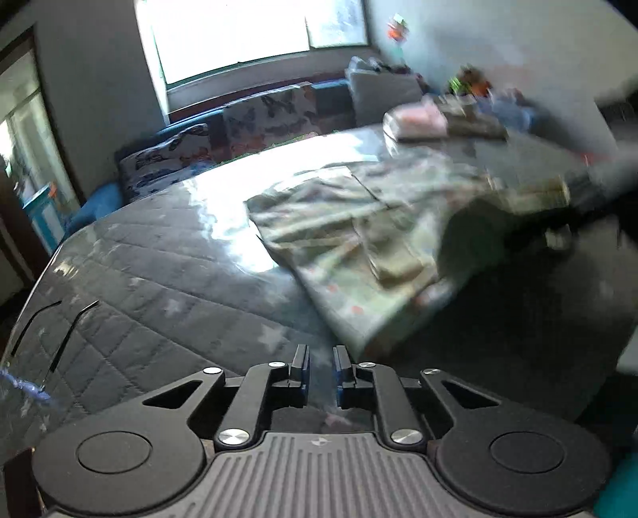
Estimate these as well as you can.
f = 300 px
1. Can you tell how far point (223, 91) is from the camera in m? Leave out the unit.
2.07
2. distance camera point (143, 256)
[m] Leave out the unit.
0.36
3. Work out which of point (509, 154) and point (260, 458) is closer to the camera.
point (260, 458)
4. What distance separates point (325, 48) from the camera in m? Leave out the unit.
2.22
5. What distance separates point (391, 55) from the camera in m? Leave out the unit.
2.17
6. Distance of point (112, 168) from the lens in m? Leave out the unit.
1.57
